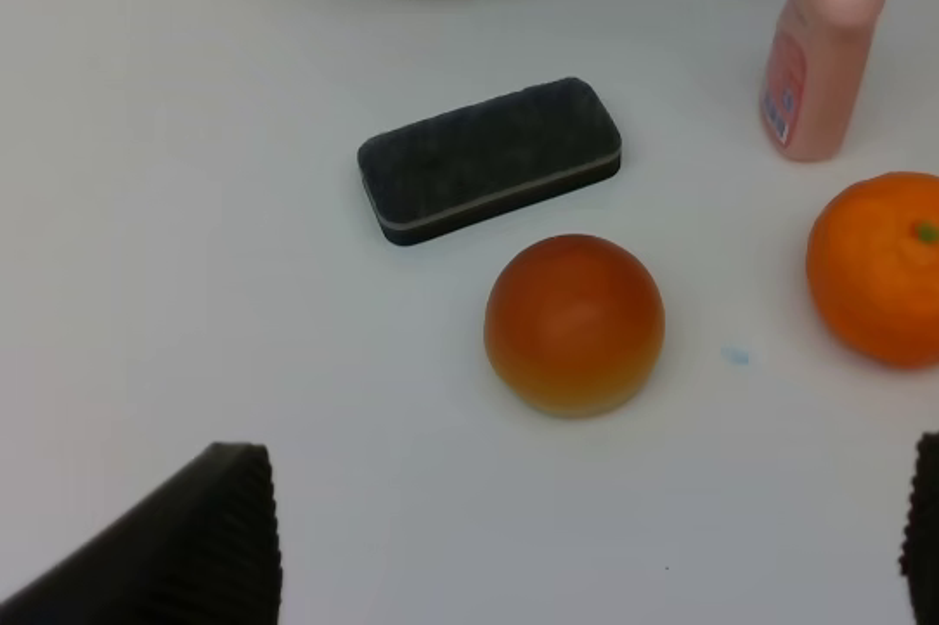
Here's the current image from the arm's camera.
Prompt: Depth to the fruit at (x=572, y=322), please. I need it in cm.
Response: 33.8 cm.

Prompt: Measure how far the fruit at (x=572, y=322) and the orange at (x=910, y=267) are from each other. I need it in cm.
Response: 11.4 cm.

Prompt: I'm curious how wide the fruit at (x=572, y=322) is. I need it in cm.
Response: 6.0 cm.

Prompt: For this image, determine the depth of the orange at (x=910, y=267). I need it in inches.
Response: 13.8 in.

